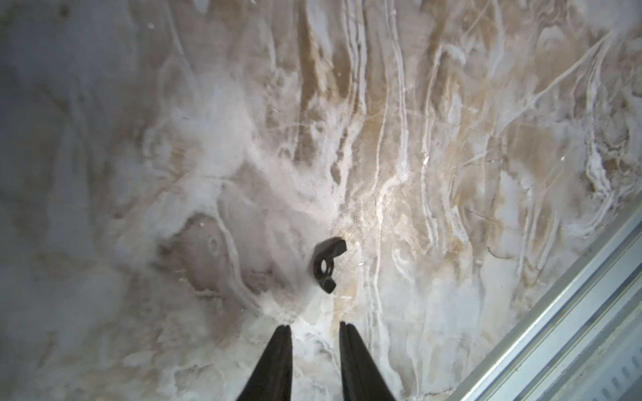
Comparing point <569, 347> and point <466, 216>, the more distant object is point <569, 347>.
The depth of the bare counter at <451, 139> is 11.7 centimeters.
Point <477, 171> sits 12.3 centimeters from the camera.
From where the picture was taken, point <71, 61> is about 8.1 centimeters away.
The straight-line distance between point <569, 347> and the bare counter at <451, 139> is 17.7 centimeters.
